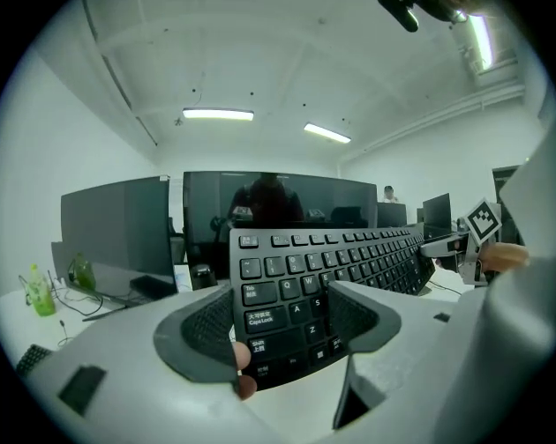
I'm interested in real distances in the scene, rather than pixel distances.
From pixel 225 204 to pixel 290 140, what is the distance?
3.824 metres

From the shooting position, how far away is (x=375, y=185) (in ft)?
1.413

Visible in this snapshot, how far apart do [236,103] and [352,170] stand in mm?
3590

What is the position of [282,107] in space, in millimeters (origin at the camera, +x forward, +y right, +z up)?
(2310, 99, 2426)

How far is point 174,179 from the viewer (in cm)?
257.5

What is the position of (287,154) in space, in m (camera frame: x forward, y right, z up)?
(3.573, 0.264, 1.939)

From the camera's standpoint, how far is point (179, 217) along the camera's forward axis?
294.8 cm

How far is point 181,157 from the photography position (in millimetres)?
2802

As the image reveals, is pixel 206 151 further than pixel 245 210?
Yes

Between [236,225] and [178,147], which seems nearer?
[236,225]

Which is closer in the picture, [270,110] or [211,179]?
[211,179]

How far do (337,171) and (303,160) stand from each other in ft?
4.191

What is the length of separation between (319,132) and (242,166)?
6.693 ft

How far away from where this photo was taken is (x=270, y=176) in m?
0.311

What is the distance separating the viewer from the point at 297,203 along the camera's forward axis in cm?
33.6

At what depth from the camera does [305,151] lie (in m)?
3.714

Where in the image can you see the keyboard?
(330, 260)

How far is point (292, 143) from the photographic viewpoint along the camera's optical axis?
3468 millimetres
